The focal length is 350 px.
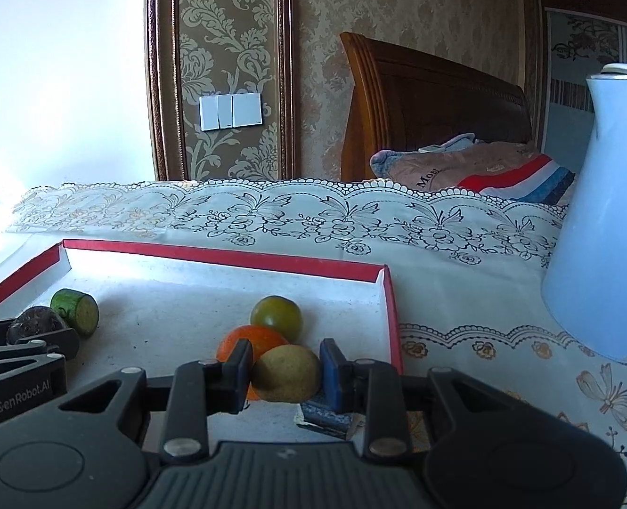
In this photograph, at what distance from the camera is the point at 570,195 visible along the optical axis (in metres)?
1.31

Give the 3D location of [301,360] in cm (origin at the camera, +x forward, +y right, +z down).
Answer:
(12.1, -0.4, 3.8)

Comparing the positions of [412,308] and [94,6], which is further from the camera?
[94,6]

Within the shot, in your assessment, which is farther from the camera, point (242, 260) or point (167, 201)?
point (167, 201)

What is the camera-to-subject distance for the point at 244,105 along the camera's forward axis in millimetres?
846

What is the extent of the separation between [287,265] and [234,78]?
728 mm

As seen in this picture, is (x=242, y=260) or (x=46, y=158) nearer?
(x=242, y=260)

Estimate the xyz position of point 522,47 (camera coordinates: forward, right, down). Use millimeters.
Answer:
(1839, 1507, -1454)

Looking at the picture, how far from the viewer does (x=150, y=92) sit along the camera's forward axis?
678 mm

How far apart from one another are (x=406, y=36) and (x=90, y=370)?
57.88 inches

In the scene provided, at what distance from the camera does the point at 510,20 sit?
1.66 meters

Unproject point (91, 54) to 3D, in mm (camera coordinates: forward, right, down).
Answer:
(598, -505, -474)

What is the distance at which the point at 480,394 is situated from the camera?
75 millimetres

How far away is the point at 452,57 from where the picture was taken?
4.612 feet

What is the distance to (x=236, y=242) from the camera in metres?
0.36

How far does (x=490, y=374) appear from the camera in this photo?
0.20 meters

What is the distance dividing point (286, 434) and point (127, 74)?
83.0 centimetres

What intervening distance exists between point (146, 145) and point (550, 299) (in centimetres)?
84.8

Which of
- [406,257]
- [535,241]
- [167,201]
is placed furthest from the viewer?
[167,201]

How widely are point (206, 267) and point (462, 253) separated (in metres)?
0.27

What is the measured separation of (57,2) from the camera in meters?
0.49

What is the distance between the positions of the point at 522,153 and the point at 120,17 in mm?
1673

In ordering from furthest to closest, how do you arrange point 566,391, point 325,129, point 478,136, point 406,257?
point 478,136 → point 325,129 → point 406,257 → point 566,391
